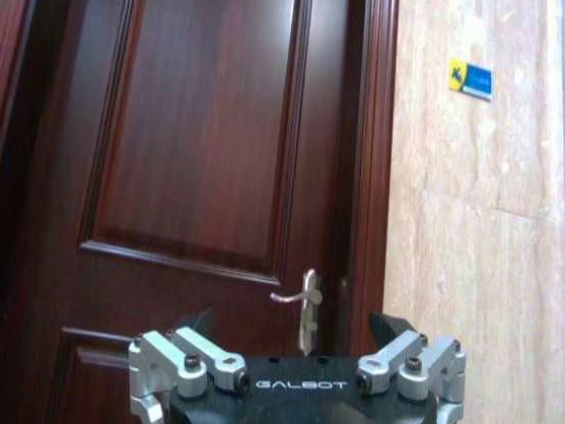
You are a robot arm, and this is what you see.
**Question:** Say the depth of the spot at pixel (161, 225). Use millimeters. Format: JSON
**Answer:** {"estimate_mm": 730}

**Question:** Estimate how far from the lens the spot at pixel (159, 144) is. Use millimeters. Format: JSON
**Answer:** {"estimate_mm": 752}

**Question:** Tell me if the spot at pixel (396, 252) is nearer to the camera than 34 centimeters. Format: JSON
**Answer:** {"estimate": false}

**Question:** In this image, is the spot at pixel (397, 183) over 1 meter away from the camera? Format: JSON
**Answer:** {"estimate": false}

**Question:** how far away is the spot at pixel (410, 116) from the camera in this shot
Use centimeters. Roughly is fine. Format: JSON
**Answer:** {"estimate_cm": 79}

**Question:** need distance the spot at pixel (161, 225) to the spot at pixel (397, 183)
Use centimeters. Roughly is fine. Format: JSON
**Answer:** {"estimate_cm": 54}

